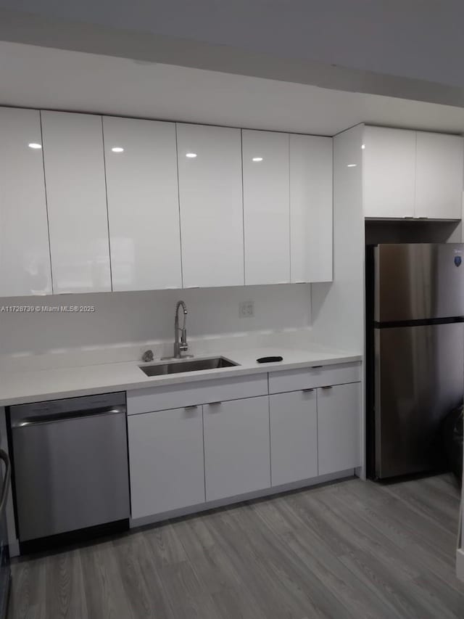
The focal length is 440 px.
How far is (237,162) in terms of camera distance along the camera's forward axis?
9.37 feet

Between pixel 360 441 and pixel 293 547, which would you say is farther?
pixel 360 441

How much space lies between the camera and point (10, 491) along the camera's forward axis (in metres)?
2.20

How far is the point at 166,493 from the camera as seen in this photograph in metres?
2.54

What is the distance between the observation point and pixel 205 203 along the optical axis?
280 cm

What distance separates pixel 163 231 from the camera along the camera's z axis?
2707 millimetres

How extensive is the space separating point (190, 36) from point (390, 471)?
285 centimetres

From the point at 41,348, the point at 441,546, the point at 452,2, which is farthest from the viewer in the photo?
the point at 41,348

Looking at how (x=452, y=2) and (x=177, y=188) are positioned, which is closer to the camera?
(x=452, y=2)

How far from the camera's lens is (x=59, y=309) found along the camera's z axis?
9.16 ft

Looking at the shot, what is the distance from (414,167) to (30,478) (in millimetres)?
3033

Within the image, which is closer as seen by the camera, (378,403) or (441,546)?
(441,546)

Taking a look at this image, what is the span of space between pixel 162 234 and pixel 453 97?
1711 mm

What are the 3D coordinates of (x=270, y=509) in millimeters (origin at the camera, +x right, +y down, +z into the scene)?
(242, 1242, 2717)

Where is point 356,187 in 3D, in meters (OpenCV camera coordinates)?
(0.83, -0.82, 2.92)

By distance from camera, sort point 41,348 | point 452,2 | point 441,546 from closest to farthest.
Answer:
point 452,2 < point 441,546 < point 41,348

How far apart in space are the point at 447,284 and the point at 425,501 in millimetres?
1427

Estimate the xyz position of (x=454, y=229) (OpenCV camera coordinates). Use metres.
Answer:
(1.68, -0.60, 3.29)

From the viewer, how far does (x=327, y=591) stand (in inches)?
78.8

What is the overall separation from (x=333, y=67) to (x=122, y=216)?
5.43 feet

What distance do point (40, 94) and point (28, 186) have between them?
48cm

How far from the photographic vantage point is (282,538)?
2.41 metres

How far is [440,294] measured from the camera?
2.99 meters
